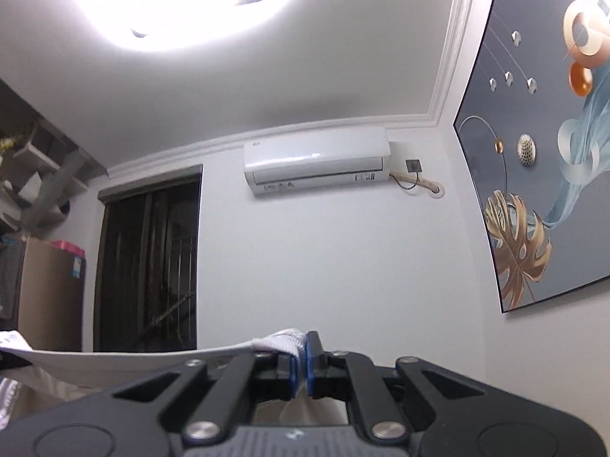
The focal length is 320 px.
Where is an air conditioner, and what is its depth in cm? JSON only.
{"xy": [342, 155], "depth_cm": 163.6}
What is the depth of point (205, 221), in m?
1.91
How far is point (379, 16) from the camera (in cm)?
108.5
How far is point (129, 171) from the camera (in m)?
2.13
